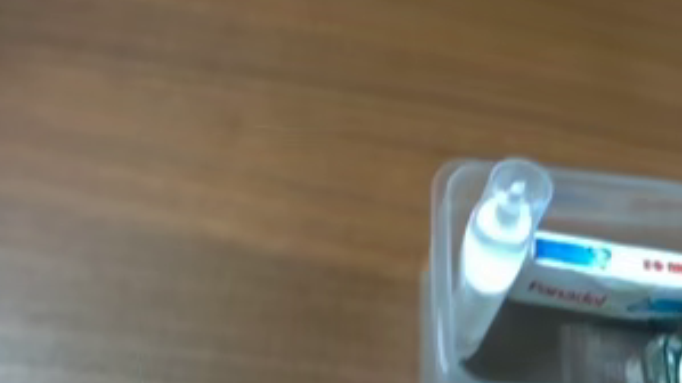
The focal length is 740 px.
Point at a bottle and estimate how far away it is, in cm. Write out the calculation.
Location: (512, 206)
Edge pixels: (461, 246), (518, 269)
Size in pixels = √((518 - 461)² + (269 - 246)²) = 61 px
True size ≈ 3.0 cm
Distance from the camera = focal length · true size / size in pixels = 740 · 3.0 / 61 = 36.4 cm
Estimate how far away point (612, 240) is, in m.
0.448
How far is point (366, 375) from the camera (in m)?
0.422
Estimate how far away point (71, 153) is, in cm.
45.8
